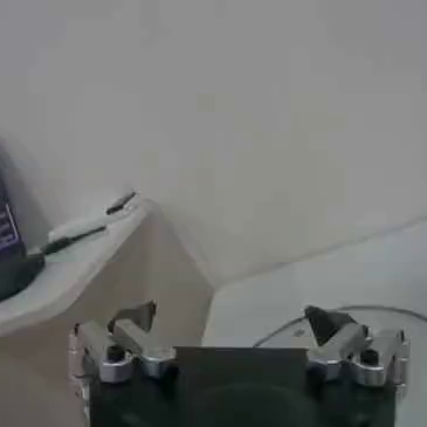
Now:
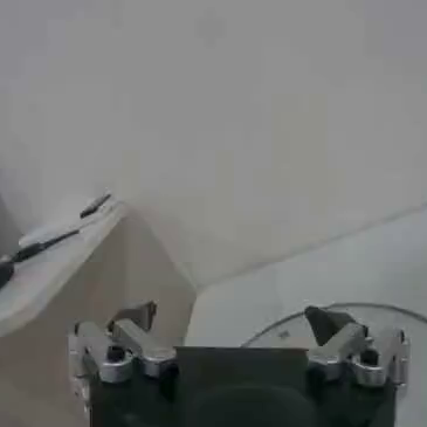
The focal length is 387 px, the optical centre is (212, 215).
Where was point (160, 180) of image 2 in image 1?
[184, 181]
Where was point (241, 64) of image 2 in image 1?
[265, 71]
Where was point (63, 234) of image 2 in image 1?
[91, 229]
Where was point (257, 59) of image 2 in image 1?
[282, 66]
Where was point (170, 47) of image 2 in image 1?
[197, 53]
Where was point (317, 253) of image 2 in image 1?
[334, 255]
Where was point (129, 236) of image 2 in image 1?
[151, 233]
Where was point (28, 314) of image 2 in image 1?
[63, 304]
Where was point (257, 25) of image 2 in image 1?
[283, 33]
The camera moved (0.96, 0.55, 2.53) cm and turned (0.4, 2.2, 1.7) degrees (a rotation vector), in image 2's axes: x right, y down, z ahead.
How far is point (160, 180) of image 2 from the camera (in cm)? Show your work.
Match in image 1: (184, 181)
Lens distortion: small
With the camera's turn undone = (184, 181) rotated by (-0.4, -2.2, -1.7) degrees = (168, 185)
Shift in x = 168 - 160 = 8 px, too small to triangulate
Estimated depth ≈ 69.3 cm
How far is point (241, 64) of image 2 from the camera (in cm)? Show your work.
Match in image 1: (265, 71)
Lens distortion: small
With the camera's turn undone = (265, 71) rotated by (-0.4, -2.2, -1.7) degrees = (246, 73)
Shift in y = 73 - 64 = 9 px, too small to triangulate
Estimated depth ≈ 61.3 cm
